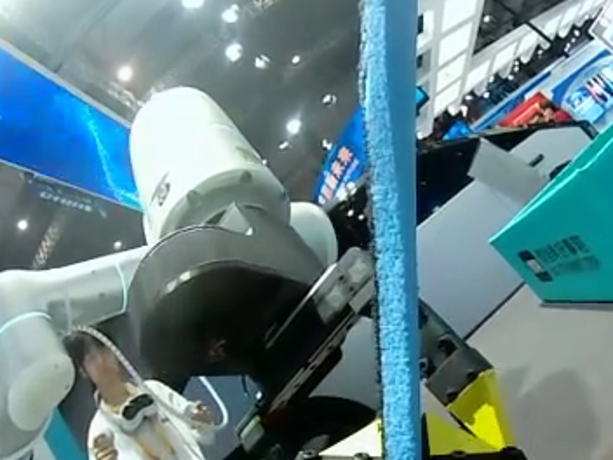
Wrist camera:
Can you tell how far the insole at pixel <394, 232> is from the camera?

6.2 centimeters

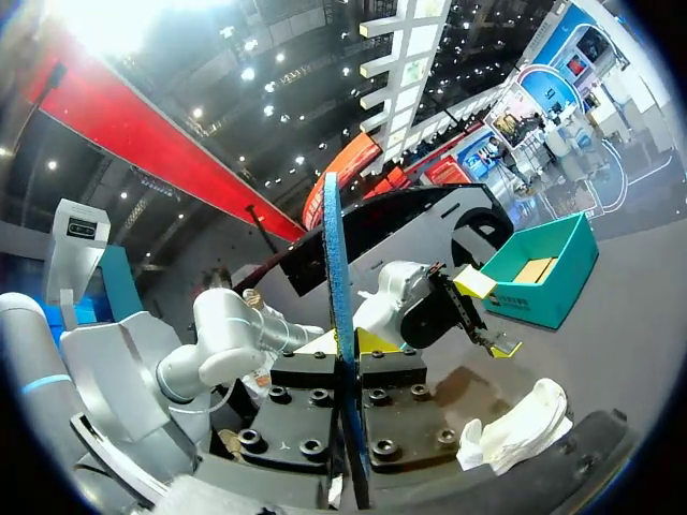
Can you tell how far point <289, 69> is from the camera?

401.3 centimeters

